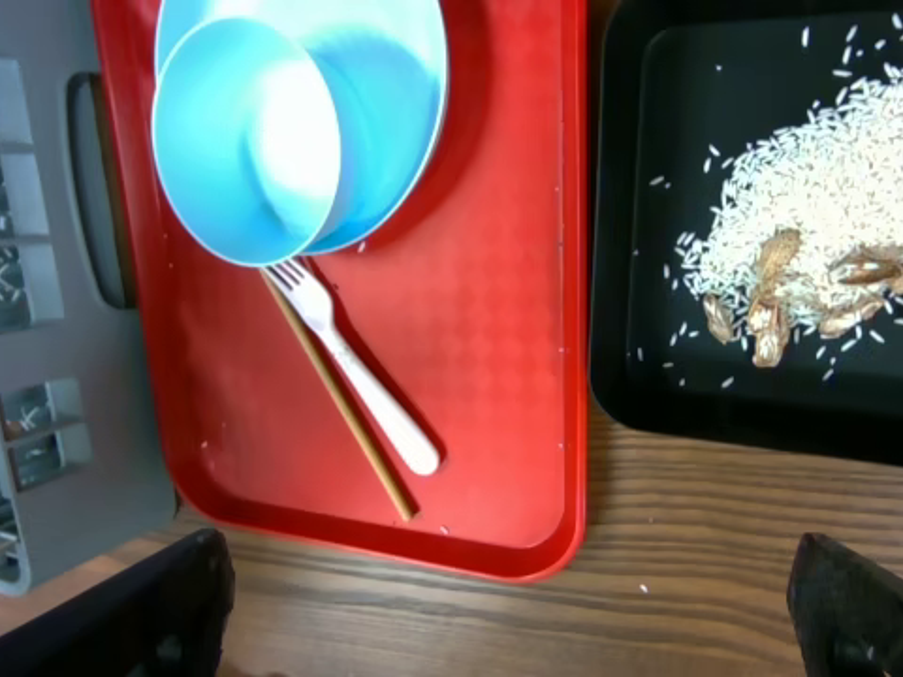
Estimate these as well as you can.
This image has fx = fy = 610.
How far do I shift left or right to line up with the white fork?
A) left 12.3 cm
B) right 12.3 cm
A
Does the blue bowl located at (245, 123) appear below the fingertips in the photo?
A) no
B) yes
A
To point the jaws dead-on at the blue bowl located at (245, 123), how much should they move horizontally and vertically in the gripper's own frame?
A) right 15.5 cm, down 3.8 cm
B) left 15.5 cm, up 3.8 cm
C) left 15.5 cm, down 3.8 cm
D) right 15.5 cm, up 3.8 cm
B
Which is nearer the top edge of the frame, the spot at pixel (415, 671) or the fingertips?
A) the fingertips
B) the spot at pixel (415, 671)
A
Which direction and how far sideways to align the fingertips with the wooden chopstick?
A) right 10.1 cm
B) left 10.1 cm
B
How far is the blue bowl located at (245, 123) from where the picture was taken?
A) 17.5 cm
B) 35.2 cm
B
